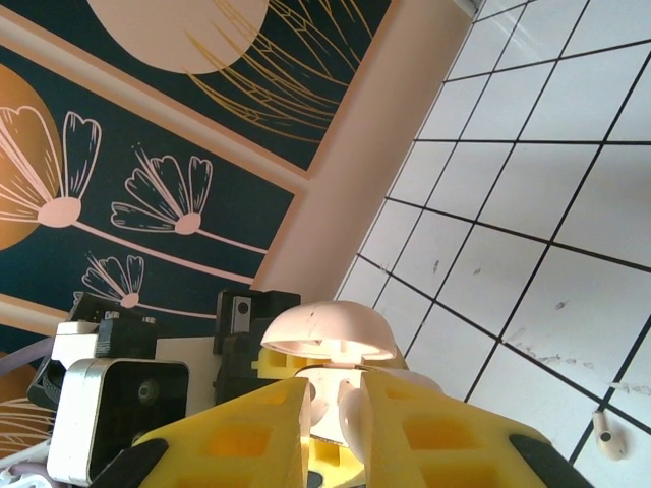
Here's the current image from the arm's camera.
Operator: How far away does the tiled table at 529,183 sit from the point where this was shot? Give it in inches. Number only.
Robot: 16.2
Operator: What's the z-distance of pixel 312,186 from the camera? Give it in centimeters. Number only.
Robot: 67.5
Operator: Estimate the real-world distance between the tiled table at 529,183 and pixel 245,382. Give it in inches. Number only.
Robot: 14.2
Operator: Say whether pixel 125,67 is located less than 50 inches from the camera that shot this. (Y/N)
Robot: Y
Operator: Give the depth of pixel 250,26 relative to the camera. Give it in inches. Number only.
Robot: 23.1
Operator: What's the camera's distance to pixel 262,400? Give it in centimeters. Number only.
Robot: 7.7
